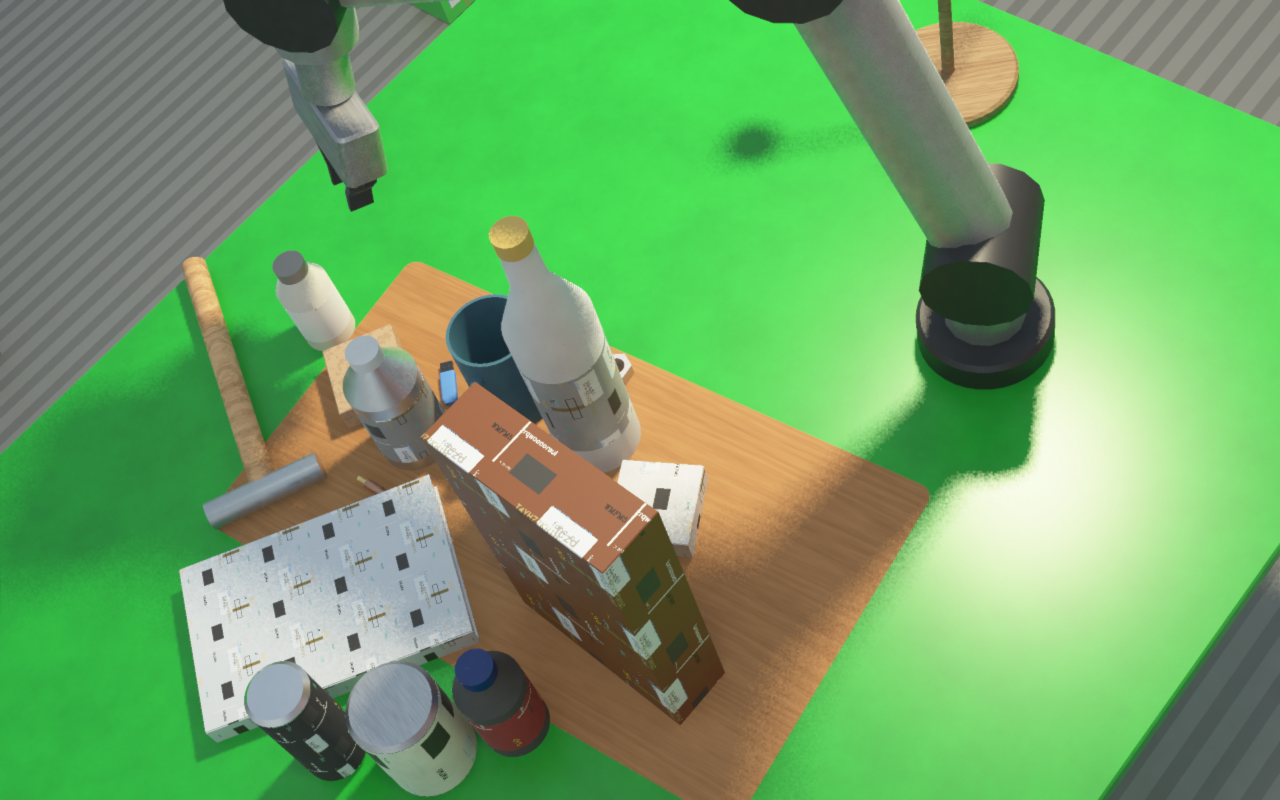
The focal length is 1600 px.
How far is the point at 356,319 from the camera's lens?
1553 mm

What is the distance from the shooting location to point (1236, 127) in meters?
1.462

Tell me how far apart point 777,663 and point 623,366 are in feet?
1.071

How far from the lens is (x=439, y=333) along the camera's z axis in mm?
1523

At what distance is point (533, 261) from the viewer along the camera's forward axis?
119.2 centimetres

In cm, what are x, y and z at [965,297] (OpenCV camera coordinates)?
(26.0, -8.2, 127.5)

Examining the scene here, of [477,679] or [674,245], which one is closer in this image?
[477,679]

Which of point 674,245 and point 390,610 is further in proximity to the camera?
point 674,245

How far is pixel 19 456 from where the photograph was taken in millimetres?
1549

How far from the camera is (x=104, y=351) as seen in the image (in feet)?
8.435

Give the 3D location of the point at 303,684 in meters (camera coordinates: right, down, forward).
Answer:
(-0.254, 0.214, 1.204)

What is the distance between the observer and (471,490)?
3.725 ft

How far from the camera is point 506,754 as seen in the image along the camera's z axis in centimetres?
127.9

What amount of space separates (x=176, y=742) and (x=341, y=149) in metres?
0.518

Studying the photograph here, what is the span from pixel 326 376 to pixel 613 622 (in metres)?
0.512

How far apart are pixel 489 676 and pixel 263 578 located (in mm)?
299

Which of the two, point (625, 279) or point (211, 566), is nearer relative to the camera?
point (211, 566)
